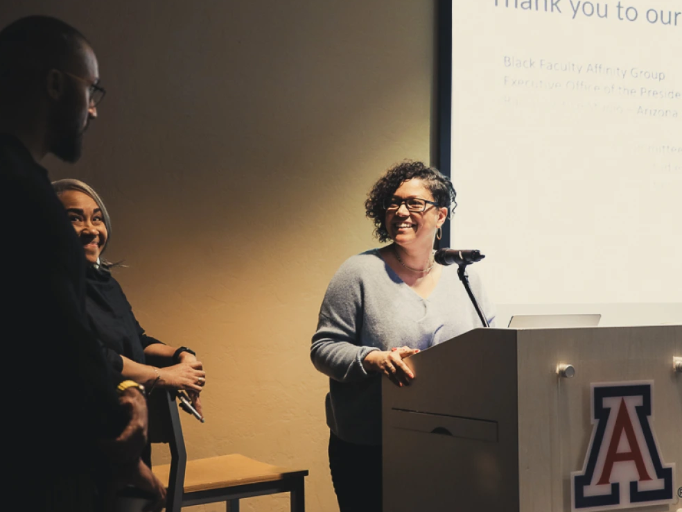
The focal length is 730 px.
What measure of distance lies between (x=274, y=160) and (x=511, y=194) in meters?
1.03

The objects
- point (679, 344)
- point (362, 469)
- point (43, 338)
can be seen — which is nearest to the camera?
point (43, 338)

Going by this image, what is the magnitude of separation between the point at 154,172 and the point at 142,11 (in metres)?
0.62

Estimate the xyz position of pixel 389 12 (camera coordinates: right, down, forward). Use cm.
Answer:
(21, -103, 308)

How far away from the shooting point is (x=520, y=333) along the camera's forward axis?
155 cm

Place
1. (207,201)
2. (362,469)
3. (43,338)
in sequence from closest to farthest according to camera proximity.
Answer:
(43,338) → (362,469) → (207,201)

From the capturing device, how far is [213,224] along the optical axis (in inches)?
113

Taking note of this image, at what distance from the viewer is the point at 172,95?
2830mm

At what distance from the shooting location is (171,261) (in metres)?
2.80

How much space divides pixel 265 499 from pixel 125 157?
1429 mm

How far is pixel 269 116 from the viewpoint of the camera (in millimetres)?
2943

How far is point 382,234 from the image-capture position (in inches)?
102

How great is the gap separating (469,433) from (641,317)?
6.17ft

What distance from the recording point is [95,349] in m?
1.10

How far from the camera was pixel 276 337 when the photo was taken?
2.92m

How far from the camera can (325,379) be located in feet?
9.75

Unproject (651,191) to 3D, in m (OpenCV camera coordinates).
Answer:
(1.40, -0.29, 3.28)

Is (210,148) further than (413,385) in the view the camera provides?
Yes

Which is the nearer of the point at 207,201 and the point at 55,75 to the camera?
the point at 55,75

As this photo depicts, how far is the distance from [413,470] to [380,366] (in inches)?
11.0

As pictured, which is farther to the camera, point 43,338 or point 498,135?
point 498,135

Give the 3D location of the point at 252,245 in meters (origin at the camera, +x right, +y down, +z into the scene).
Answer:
(-0.35, -0.04, 2.91)

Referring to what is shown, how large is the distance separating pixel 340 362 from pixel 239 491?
1.91 ft
